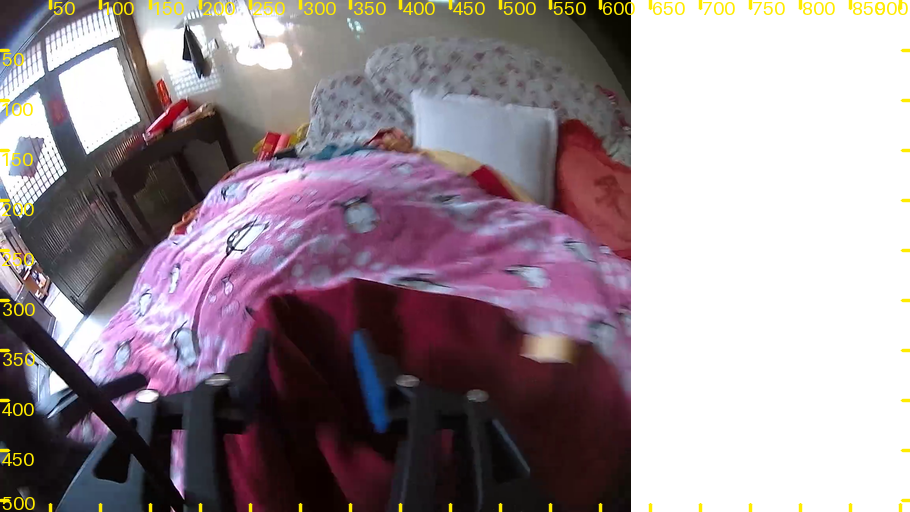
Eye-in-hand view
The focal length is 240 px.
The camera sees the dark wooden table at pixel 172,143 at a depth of 1201mm.
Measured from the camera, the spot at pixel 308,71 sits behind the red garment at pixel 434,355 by 731mm.
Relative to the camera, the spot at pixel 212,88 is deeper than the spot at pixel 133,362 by 975mm.
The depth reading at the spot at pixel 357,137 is 646mm.
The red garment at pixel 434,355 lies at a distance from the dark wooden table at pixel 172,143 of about 1679mm.
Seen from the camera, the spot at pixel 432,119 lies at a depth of 451mm.
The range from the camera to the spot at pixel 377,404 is 69mm.
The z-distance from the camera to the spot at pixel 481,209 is 225mm.
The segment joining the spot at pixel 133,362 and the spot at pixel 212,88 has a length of 1726mm.
